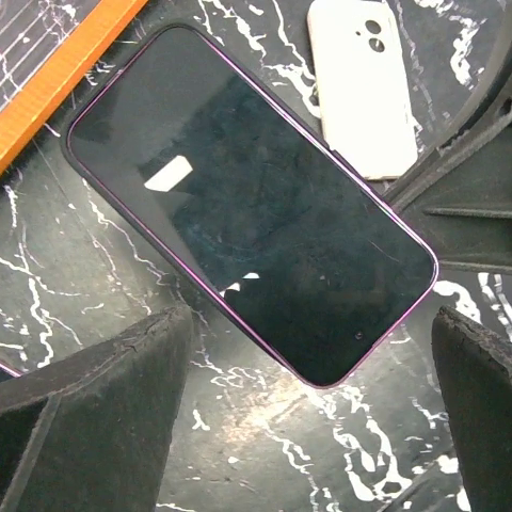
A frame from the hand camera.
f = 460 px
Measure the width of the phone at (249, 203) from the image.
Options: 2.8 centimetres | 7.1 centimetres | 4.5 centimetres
7.1 centimetres
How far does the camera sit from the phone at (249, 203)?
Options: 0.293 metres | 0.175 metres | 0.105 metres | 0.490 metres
0.175 metres
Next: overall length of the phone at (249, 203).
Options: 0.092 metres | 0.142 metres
0.142 metres
